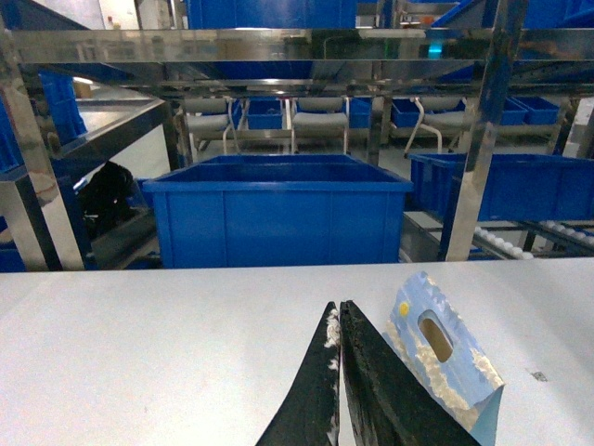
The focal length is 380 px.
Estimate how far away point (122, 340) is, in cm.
47.8
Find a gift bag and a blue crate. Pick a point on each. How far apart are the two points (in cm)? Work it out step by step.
Gift bag: pixel (428, 334), depth ≈ 31.4 cm
Blue crate: pixel (251, 222), depth ≈ 66.6 cm
Difference across the image ≈ 22.5 cm
Depth difference = 66.6 - 31.4 = 35.2 cm
Total distance = sqrt(difference across the image^2 + depth difference^2) = sqrt(22.5^2 + 35.2^2) = 41.8 cm
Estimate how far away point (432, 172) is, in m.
1.137
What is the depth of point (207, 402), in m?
0.394
